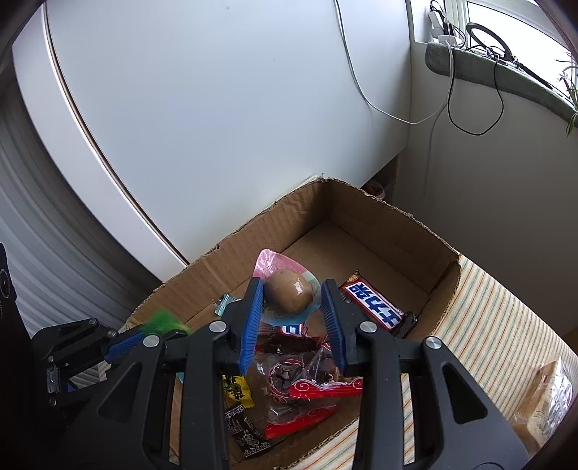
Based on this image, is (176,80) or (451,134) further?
(451,134)

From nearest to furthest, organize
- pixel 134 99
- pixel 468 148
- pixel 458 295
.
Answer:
pixel 134 99 → pixel 458 295 → pixel 468 148

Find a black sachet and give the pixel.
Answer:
(246, 430)

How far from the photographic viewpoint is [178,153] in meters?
0.20

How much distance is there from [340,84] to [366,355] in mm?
350

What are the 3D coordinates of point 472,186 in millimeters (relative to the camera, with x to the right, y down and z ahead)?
(476, -109, 431)

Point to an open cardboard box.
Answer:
[394,231]

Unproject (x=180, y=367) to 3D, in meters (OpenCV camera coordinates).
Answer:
(-0.040, 0.051, 0.063)

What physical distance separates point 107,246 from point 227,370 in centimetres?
36.8

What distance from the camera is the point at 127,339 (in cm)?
9.4

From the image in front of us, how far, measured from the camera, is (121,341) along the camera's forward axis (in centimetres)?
9.1

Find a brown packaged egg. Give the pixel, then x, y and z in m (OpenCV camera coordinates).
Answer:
(289, 291), at (-0.001, 0.033, 0.113)

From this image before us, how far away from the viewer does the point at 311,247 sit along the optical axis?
0.797 ft

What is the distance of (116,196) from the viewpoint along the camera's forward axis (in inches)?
6.42

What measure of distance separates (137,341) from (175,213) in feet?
0.52

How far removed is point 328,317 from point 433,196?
64.2 centimetres

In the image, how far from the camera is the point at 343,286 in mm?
182

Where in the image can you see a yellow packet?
[237,391]

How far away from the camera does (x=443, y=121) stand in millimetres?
403

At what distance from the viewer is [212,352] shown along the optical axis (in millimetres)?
64

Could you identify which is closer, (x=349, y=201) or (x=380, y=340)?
(x=380, y=340)
